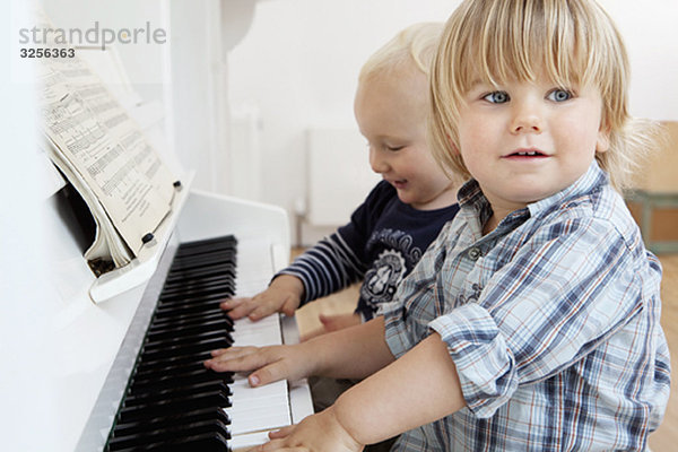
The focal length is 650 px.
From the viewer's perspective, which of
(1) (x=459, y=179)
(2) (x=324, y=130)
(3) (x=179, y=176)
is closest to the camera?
(1) (x=459, y=179)

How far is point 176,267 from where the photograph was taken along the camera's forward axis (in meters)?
1.27

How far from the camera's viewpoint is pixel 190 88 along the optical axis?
6.57ft

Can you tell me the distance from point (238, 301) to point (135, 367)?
0.75 ft

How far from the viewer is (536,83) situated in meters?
0.70

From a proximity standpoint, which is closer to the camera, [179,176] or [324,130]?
[179,176]

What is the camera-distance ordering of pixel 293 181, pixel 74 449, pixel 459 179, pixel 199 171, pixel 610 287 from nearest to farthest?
pixel 74 449 < pixel 610 287 < pixel 459 179 < pixel 199 171 < pixel 293 181

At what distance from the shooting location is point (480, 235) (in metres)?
0.85

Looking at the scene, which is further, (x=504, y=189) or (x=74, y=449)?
(x=504, y=189)

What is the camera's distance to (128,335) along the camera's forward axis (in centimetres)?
85

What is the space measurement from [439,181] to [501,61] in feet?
1.52

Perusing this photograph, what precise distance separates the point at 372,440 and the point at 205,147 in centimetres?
164

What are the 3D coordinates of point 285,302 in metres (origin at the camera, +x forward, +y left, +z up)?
(1.10, 0.09, -0.13)

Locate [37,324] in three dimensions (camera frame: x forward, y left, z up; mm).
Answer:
(445, 207, -68)

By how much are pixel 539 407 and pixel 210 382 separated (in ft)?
1.28

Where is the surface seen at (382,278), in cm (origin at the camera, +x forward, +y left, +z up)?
(119, -8, -10)

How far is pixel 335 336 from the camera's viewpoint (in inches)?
37.9

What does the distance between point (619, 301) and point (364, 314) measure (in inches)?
24.4

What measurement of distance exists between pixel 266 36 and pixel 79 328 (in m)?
2.04

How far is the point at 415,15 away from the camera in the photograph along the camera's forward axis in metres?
1.26

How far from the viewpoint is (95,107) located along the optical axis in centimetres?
96

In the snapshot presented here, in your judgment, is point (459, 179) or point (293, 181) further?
point (293, 181)

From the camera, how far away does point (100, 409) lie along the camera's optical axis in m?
0.67
